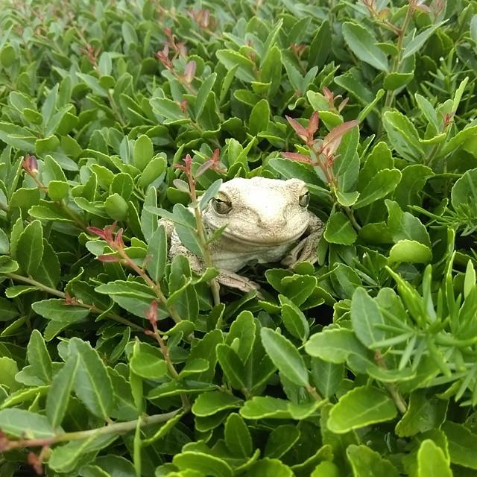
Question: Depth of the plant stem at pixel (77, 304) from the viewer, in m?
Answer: Depth: 0.222 meters.

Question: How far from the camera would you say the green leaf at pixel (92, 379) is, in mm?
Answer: I'd estimate 186 millimeters.

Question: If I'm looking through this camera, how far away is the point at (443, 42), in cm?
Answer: The camera is 28.2 centimeters from the point at (443, 42).

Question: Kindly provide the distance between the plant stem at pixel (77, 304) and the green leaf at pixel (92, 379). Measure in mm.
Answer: Roughly 41 millimeters.

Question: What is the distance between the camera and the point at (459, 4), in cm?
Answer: I'd estimate 29.8 centimeters.

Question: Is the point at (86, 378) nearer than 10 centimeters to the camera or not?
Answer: No.

